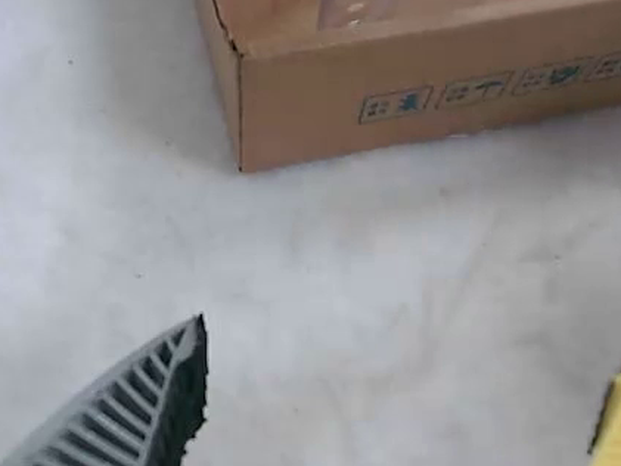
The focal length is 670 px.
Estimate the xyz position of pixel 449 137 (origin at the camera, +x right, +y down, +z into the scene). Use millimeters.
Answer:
(40, -28, 199)

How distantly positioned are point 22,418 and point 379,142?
4.66 inches

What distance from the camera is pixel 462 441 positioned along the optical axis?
170 millimetres

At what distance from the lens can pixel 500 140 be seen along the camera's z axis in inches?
7.89

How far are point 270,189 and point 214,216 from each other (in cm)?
1.7

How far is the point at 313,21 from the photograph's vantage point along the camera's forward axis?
20.9 centimetres

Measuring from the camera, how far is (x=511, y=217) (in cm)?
19.3

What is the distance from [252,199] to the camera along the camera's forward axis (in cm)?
18.6

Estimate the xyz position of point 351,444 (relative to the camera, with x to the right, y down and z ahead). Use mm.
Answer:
(10, 52, 167)

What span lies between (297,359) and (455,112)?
8.0cm

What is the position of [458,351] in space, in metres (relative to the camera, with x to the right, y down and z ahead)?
(0.037, 0.030, 0.176)

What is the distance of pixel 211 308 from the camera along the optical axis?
174 mm

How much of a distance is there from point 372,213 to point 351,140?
21 mm

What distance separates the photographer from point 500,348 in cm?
17.7

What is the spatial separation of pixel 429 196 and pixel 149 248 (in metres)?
0.08

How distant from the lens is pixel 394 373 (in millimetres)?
172

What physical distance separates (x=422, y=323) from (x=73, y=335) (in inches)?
3.53

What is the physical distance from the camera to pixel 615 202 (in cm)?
19.8
